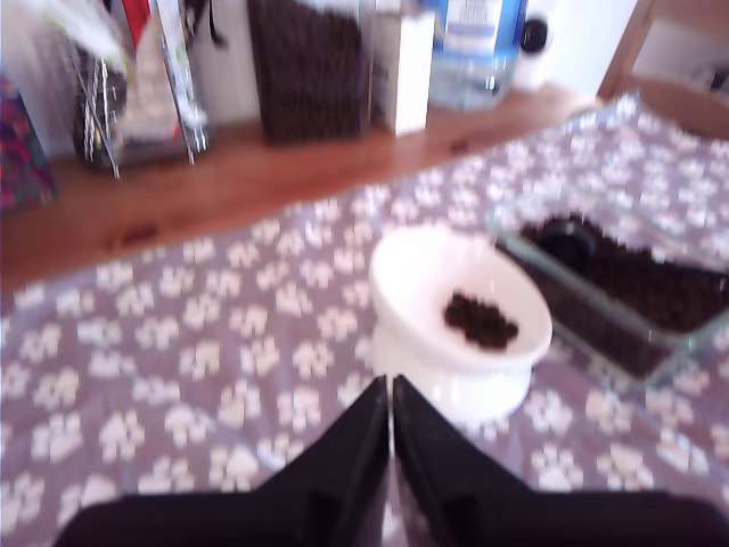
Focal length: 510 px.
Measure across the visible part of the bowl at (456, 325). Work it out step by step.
Real size ≈ 11.3 cm
Opposite edges: (370, 283), (537, 362)
Apparent size = √((537 - 370)² + (362 - 283)²) = 185 px
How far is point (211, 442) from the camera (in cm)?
32.4
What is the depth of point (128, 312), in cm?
42.2
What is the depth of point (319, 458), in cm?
9.0
